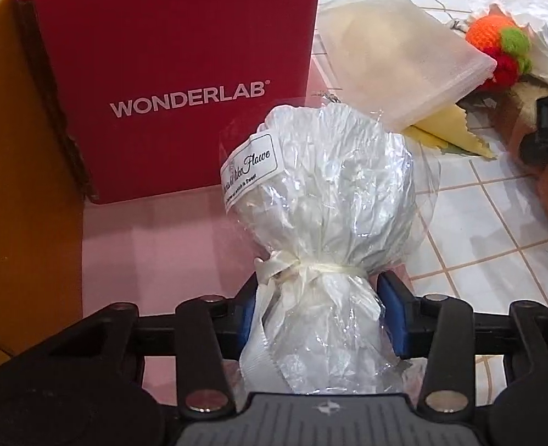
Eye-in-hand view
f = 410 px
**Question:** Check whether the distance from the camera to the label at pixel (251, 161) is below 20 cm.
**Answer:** Yes.

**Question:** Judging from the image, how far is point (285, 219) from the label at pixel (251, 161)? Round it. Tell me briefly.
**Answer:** Somewhere around 2 cm.

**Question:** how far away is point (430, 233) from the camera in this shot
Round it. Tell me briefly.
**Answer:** Approximately 20 cm.

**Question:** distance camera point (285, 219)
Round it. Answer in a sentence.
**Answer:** It's 12 cm away.

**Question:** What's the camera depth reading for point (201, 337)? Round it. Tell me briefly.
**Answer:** 9 cm.

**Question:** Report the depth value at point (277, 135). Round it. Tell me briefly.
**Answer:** Depth: 13 cm.

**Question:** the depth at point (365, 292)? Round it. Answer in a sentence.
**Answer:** It's 11 cm away.

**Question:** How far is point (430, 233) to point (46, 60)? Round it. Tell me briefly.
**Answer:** Roughly 19 cm.

